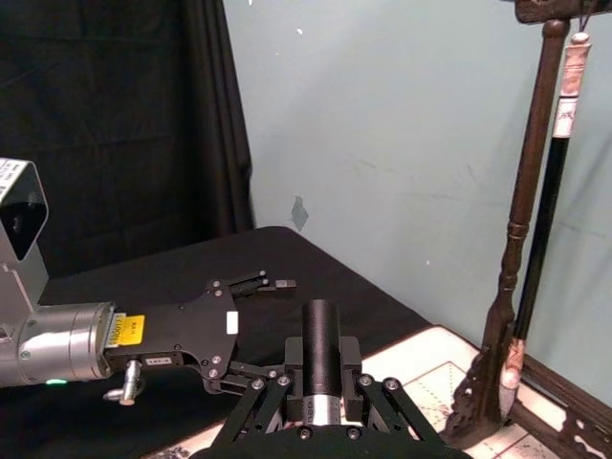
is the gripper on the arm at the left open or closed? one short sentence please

it's open, with its fingers spread apart.

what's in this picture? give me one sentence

a robot arm with a black gripper reaches in from the left over a black-covered surface, with a big brush hanging from a carved wooden stand on the right and a pale wall behind.

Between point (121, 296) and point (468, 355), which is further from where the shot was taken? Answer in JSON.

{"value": "point (121, 296)"}

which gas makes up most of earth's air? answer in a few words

nitrogen

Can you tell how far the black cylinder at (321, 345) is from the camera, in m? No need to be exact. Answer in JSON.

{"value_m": 0.16}

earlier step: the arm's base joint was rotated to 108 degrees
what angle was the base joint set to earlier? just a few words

108 degrees

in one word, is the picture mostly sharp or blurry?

sharp

